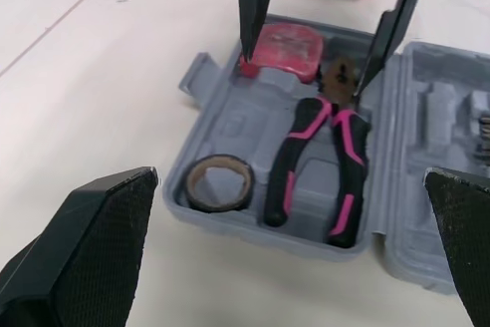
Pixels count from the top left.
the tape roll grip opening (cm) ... 4.1
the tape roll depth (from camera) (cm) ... 24.9
